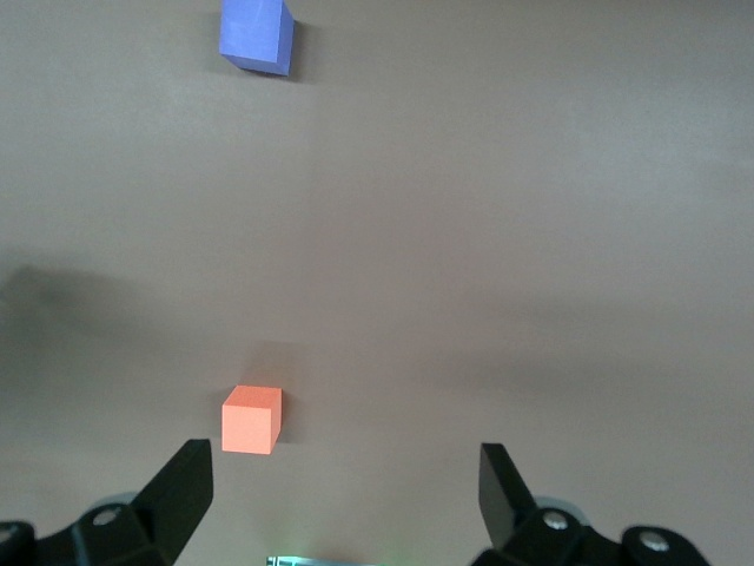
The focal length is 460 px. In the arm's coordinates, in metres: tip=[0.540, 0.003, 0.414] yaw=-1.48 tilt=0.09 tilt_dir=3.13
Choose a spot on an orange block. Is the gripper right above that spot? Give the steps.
Orange block: at (252, 409)
Where the gripper would land: (370, 264)
Error right in the picture ≈ -0.146 m
Error up in the picture ≈ -0.170 m
Picture right, in the arm's axes = (cos(yaw), sin(yaw)) = (cos(-1.48), sin(-1.48)) = (0.091, -0.996)
Picture up, in the arm's axes = (-sin(yaw), cos(yaw)) = (0.996, 0.091)
Move = error right × picture right + error up × picture up = -0.146 × (0.091, -0.996) + (-0.170) × (0.996, 0.091) = (-0.183, 0.130) m
Goal = tip + move = (0.540, 0.003) + (-0.183, 0.130) = (0.357, 0.133) m
Distance to move = √((-0.183)² + 0.130²) = 0.224 m
Lined up (within 0.02 m)? 0.224 ≥ 0.02, so no
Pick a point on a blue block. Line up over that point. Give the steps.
Blue block: at (255, 26)
Where the gripper would land: (370, 264)
Error right in the picture ≈ -0.113 m
Error up in the picture ≈ 0.255 m
Picture right, in the arm's axes = (cos(yaw), sin(yaw)) = (cos(-1.48), sin(-1.48)) = (0.091, -0.996)
Picture up, in the arm's axes = (-sin(yaw), cos(yaw)) = (0.996, 0.091)
Move = error right × picture right + error up × picture up = -0.113 × (0.091, -0.996) + 0.255 × (0.996, 0.091) = (0.244, 0.136) m
Goal = tip + move = (0.540, 0.003) + (0.244, 0.136) = (0.784, 0.139) m
Distance to move = √(0.244² + 0.136²) = 0.279 m
Lined up before the move (within 0.02 m)? 0.279 ≥ 0.02, so no
